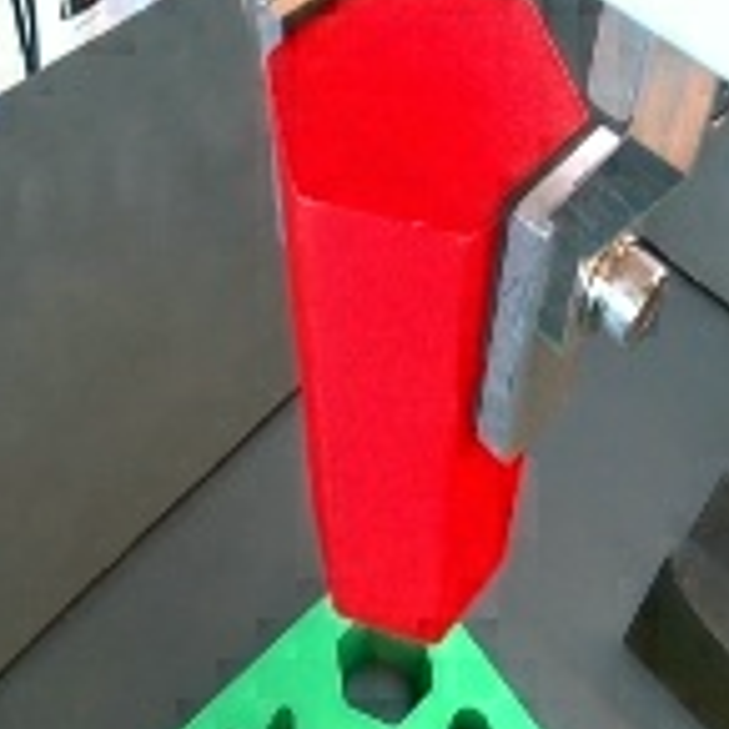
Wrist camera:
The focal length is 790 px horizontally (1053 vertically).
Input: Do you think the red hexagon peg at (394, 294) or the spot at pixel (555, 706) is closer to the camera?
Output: red hexagon peg at (394, 294)
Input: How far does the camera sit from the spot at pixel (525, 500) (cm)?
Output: 51.8
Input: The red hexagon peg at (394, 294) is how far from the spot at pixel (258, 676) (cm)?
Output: 30.8
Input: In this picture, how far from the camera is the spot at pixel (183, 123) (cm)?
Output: 49.2
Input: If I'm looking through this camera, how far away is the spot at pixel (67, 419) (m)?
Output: 0.453
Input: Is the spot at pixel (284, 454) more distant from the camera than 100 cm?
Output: no
